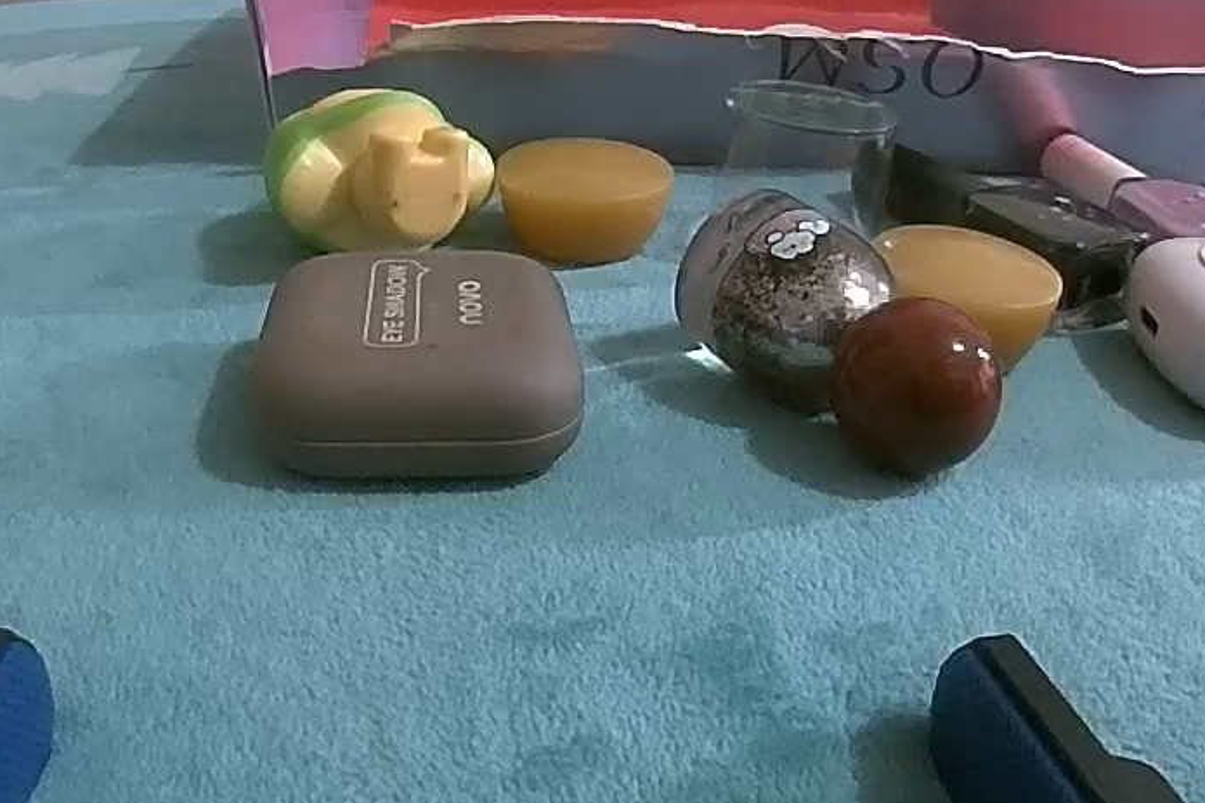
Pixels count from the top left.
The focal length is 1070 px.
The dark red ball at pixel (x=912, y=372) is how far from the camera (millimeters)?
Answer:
roughly 145mm
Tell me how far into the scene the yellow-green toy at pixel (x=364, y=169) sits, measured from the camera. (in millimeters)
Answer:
roughly 200mm
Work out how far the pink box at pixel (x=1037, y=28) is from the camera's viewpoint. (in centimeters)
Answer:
roughly 41.5cm
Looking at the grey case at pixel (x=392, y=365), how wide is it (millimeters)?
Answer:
roughly 47mm
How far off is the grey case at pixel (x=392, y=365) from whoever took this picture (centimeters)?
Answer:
roughly 14.8cm
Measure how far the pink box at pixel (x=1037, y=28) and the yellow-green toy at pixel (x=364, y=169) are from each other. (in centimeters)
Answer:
roughly 35.9cm
